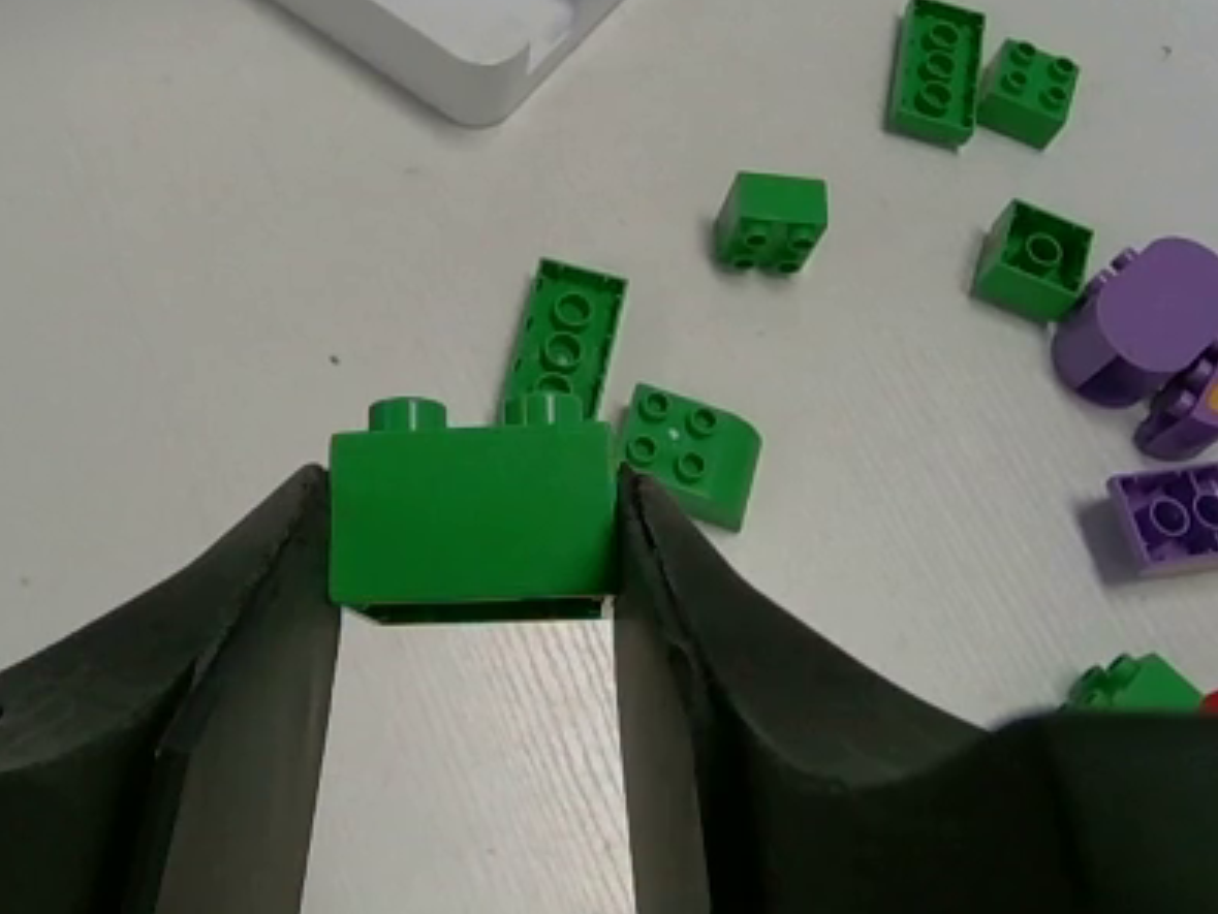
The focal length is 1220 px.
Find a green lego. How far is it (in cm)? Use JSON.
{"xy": [773, 215], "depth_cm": 41.8}
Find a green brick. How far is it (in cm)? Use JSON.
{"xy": [1036, 252], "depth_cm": 44.6}
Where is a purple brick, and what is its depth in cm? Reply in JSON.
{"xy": [1216, 515], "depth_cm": 40.3}
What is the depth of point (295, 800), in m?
0.12
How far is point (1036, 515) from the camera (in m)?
0.41
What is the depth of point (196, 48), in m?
0.46
